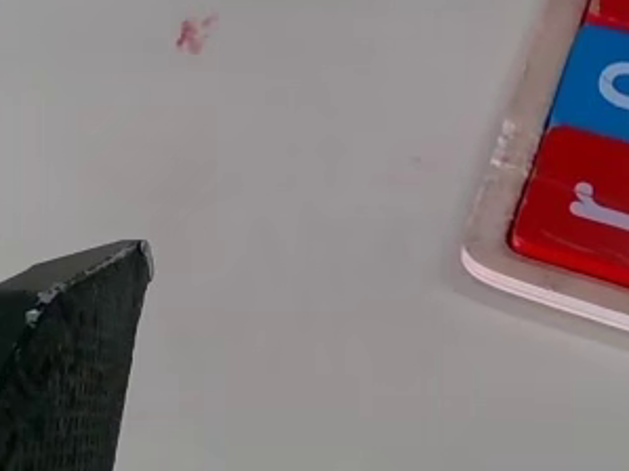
From where this photo was taken, how far away is pixel (272, 139)? 7.4 inches
Say which is nearer to the lens: pixel (358, 66) or pixel (514, 305). pixel (514, 305)
What's nearer the camera in this picture, pixel (219, 221) or pixel (68, 299)? pixel (68, 299)
Camera-to-pixel (550, 190) range? 6.6 inches
How far does the camera sit from pixel (476, 230)? 6.7 inches
